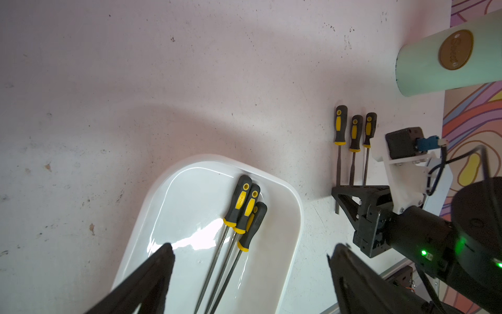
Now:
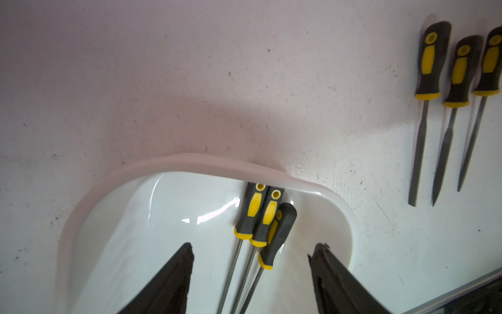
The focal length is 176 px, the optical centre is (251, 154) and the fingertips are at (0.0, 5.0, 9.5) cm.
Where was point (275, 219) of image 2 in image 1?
[252, 212]
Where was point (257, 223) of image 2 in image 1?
[241, 214]
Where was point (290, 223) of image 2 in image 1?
[263, 215]
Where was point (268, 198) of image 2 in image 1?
[249, 196]
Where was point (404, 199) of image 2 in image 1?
[331, 209]
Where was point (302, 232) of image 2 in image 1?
[269, 225]
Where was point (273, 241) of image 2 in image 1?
[250, 229]
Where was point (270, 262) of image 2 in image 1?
[247, 245]
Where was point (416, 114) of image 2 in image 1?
[335, 153]
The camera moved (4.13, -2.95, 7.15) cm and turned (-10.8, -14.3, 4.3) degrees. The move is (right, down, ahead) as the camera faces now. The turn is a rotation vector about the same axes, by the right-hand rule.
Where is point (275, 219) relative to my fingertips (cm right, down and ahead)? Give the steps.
Same point in image 1: (252, 212)
Lens distortion: small
Corrected for the turn = (252, 212) rotated by (10.8, 14.3, -4.3) degrees = (299, 176)
Disparity in y = 176 - 219 = -43 px
Pixels from centre = 176 - 154 = 22 px
Depth = (focal length × move down - pixels from centre × move ahead) / disparity = (176 × (-2.95) - 22 × 7.15) / (-43) = (-519.2 - 157.3) / (-43) = -676.5 / (-43) = 15.7 cm
Right of the camera ≈ 2.1 cm
Down from the camera ≈ 5.4 cm
From the fingertips = (right, down, depth) - fingertips = (2.1, 5.4, 15.7) - (0.0, 5.0, 9.5) = (2.1, 0.4, 6.2) cm
Is that point where the fingertips would close? no
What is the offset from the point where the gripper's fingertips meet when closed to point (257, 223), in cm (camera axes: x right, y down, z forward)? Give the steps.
Same point in image 1: (241, 214)
Lens distortion: small
Corrected for the turn = (241, 214) rotated by (10.8, 14.3, -4.3) degrees = (288, 178)
Disparity in y = 178 - 223 = -45 px
Pixels from centre = 178 - 154 = 24 px
Depth = (focal length × move down - pixels from centre × move ahead) / disparity = (176 × (-2.95) - 24 × 7.15) / (-45) = (-519.2 - 171.6) / (-45) = -690.8 / (-45) = 15.4 cm
Right of the camera ≈ 0.5 cm
Down from the camera ≈ 5.6 cm
From the fingertips = (right, down, depth) - fingertips = (0.5, 5.6, 15.4) - (0.0, 5.0, 9.5) = (0.5, 0.6, 5.9) cm
Is that point where the fingertips would close? no
